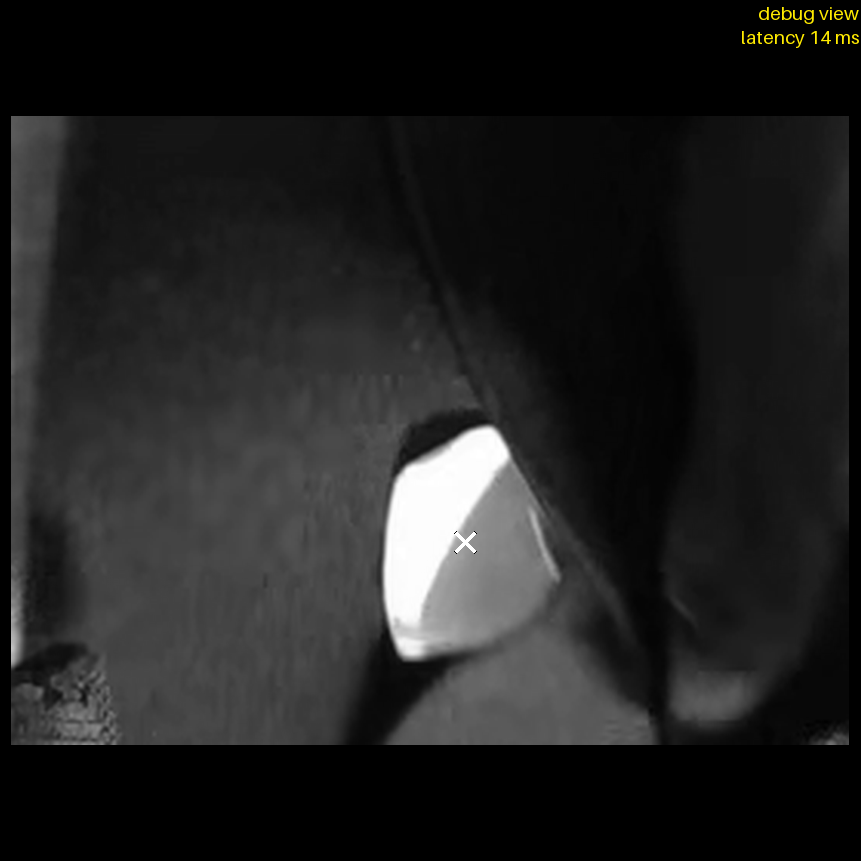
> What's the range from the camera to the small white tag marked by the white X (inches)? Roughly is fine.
Depth: 5 inches.
